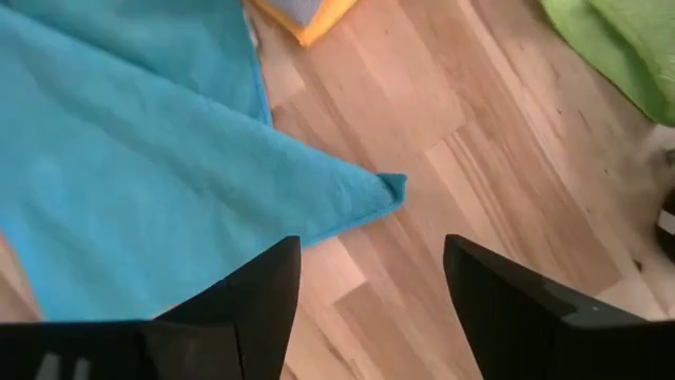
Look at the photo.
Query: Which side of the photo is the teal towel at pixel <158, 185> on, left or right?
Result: left
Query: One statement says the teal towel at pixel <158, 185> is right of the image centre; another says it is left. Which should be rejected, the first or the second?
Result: the first
